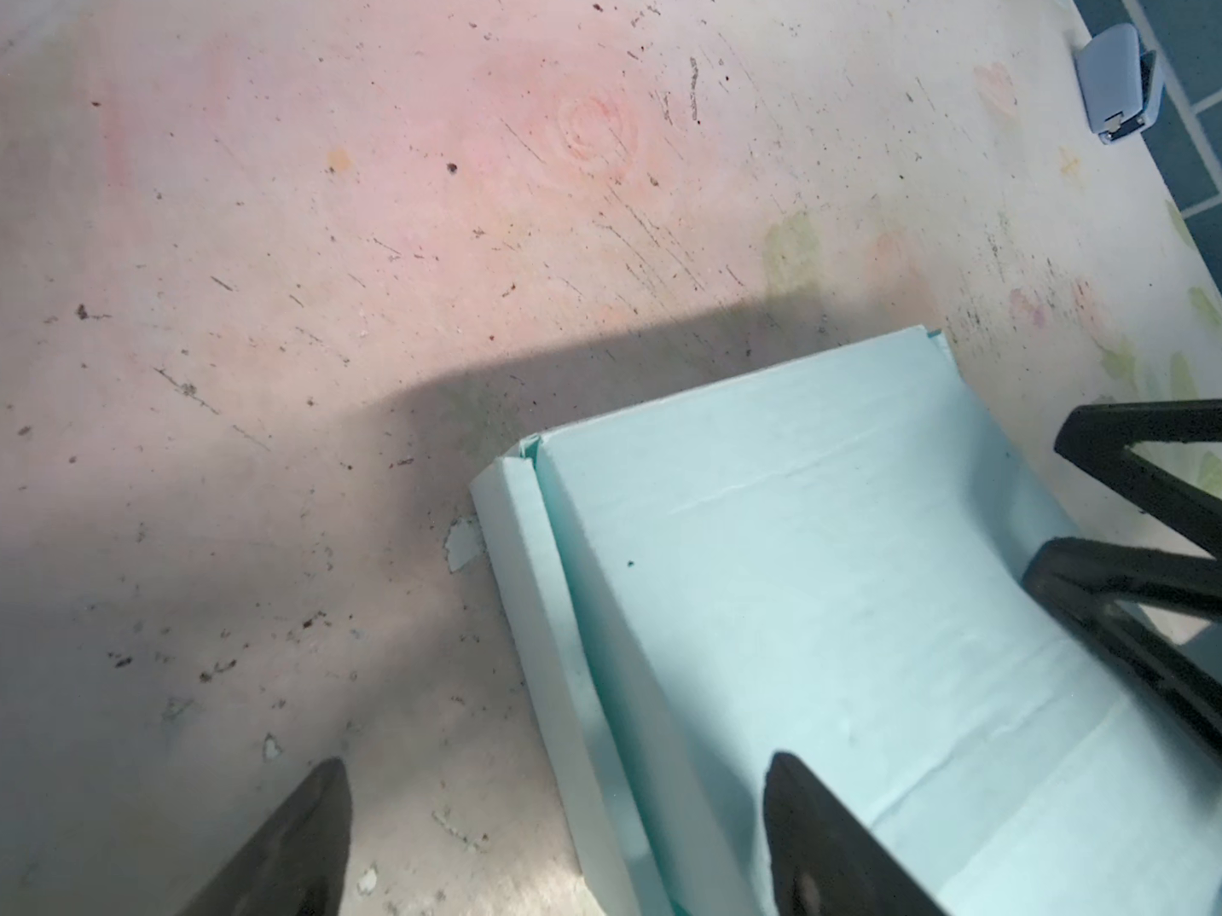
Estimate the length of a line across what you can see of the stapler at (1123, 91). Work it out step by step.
Physical size ≈ 6.5 cm
Opposite edges: (1108, 29), (1133, 132)
Size in the image = √((1133 - 1108)² + (132 - 29)²) = 106 px
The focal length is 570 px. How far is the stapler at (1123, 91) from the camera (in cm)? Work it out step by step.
Depth = focal length × physical size / size in the image = 570 × 6.5 / 106 = 35.0 cm
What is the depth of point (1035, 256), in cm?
30.5
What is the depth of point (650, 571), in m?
0.116
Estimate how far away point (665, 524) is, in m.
0.122
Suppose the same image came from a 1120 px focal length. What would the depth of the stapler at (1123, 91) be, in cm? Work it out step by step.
Depth = focal length × physical size / size in the image = 1120 × 6.5 / 106 = 68.7 cm
